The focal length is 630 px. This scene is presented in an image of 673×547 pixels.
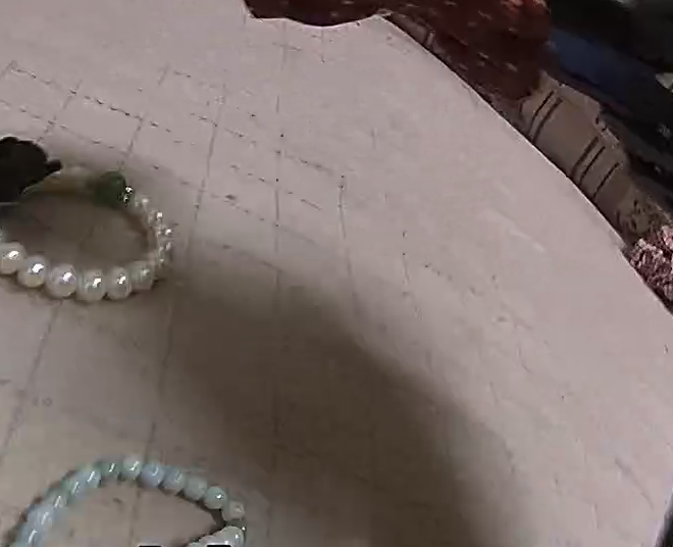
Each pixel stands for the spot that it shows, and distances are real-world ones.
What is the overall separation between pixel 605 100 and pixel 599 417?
0.210 m

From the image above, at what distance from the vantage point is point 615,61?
0.158m

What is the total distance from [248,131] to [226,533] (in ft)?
0.746

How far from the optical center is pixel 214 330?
0.650ft

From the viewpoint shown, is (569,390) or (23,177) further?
(569,390)

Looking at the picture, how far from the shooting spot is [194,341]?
0.621 ft

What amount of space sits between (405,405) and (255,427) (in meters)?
0.069

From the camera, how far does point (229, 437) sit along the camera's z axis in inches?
6.62

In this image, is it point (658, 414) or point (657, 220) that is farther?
point (657, 220)

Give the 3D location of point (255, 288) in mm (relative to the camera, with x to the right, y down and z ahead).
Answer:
(-29, 5, 227)

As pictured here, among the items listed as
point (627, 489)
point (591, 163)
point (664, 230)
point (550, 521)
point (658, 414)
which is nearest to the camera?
point (550, 521)

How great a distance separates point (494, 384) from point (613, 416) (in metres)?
0.115

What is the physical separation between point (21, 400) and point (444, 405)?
0.515 ft

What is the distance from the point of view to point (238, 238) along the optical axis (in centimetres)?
24.6

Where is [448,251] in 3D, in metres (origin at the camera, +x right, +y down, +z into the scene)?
(0.062, -0.014, 0.348)

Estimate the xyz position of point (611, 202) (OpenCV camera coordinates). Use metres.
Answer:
(0.308, -0.090, 0.653)

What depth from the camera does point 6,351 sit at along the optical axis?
0.148m

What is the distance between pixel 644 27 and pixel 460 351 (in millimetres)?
172

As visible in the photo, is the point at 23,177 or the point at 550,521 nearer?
the point at 23,177

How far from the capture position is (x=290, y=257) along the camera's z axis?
0.256m

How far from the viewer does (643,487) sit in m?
0.309

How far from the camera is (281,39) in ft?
1.548

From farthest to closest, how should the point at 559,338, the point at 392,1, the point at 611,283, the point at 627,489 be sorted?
the point at 611,283 → the point at 559,338 → the point at 627,489 → the point at 392,1
